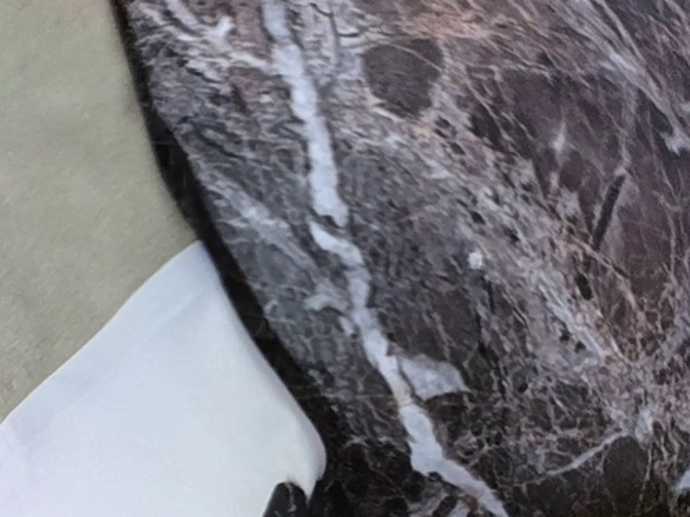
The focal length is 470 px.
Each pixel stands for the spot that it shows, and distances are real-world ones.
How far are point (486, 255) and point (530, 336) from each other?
19mm

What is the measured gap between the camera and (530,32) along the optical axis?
8.5cm

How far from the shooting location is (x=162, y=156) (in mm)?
92

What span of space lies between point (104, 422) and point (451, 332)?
0.08m

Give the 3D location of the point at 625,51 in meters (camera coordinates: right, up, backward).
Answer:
(0.061, 0.044, -0.084)

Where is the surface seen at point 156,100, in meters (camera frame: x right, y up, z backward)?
(-0.040, 0.034, -0.092)

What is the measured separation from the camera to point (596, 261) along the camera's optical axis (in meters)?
0.09

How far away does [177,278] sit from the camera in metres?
0.09

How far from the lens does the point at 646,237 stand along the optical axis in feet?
0.28

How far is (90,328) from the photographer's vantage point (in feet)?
0.31

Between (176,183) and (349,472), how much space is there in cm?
7.0

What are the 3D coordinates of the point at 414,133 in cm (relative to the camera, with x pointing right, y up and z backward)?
(1.3, 2.4, -8.8)

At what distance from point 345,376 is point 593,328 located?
2.03 inches

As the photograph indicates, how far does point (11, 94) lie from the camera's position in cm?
9.4

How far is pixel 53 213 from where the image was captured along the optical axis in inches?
3.69

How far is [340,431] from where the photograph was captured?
0.09 m

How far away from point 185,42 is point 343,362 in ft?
0.25
